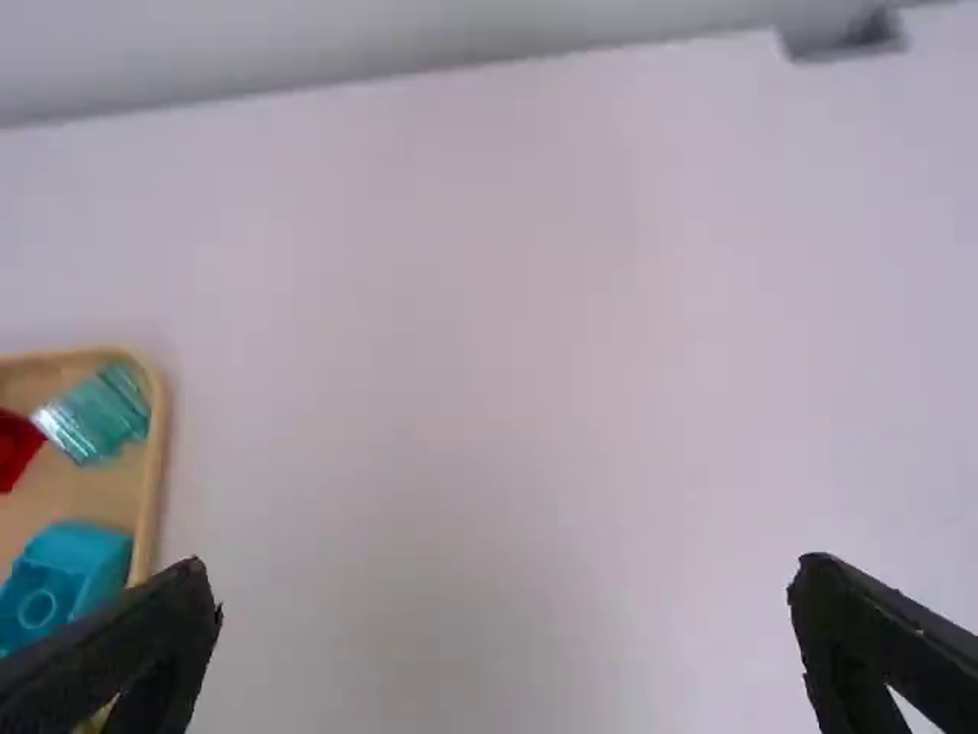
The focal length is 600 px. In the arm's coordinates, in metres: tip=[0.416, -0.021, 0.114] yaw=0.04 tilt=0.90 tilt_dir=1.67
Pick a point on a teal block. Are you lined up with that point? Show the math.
Teal block: at (66, 578)
Going straight down, the gripper lands at: (531, 627)
Error right in the image ≈ -0.170 m
Error up in the image ≈ 0.015 m
Image right, in the arm's axes = (cos(yaw), sin(yaw)) = (cos(0.04), sin(0.04)) = (0.999, 0.040)
Image up, in the arm's axes = (-sin(yaw), cos(yaw)) = (-0.040, 0.999)
Move = error right × image right + error up × image up = -0.170 × (0.999, 0.040) + 0.015 × (-0.040, 0.999) = (-0.170, 0.008) m
Target = tip + move = (0.416, -0.021) + (-0.170, 0.008) = (0.246, -0.013) m
Distance to move = √((-0.170)² + 0.008²) = 0.170 m
Lined up (within 0.02 m)? 0.170 ≥ 0.02, so no
